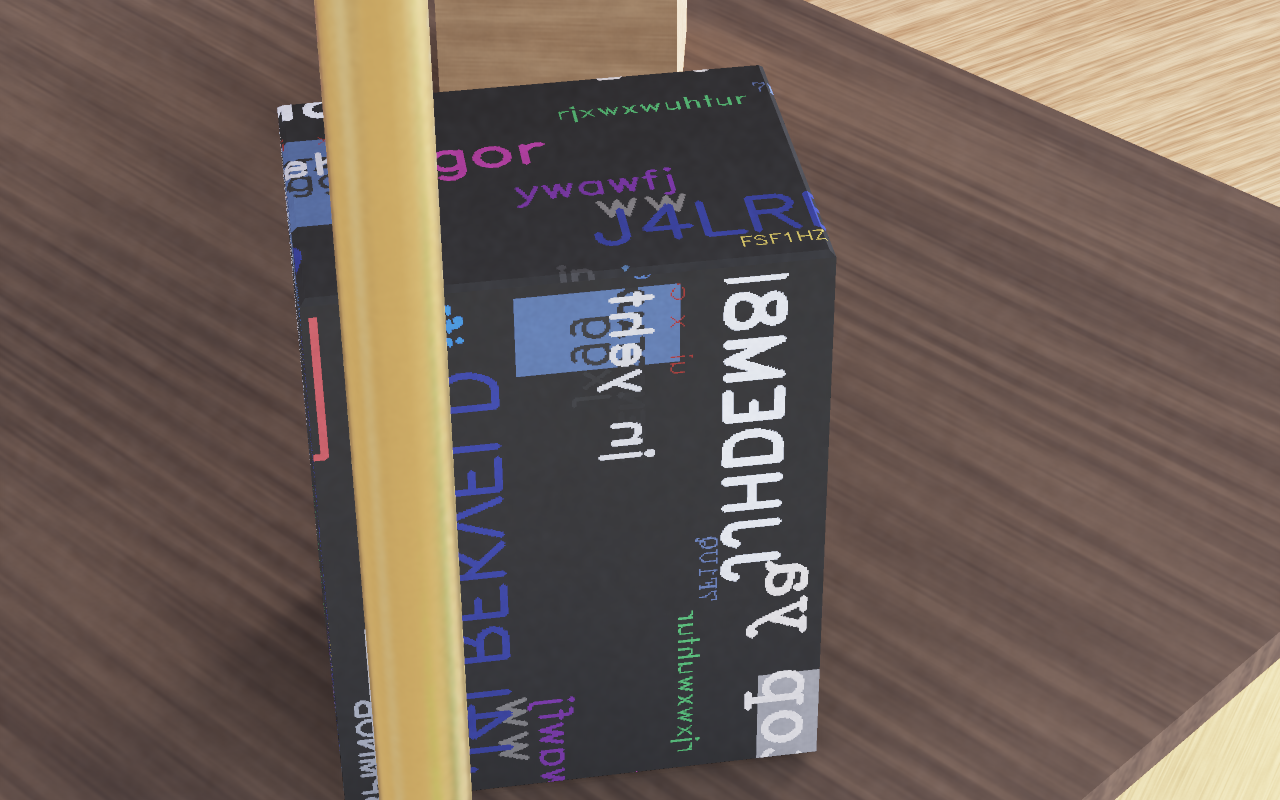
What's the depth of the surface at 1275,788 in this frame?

98.2 centimetres

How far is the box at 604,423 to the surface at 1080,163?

20.3 centimetres

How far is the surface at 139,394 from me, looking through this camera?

50.2 centimetres

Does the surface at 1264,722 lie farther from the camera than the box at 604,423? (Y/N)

Y

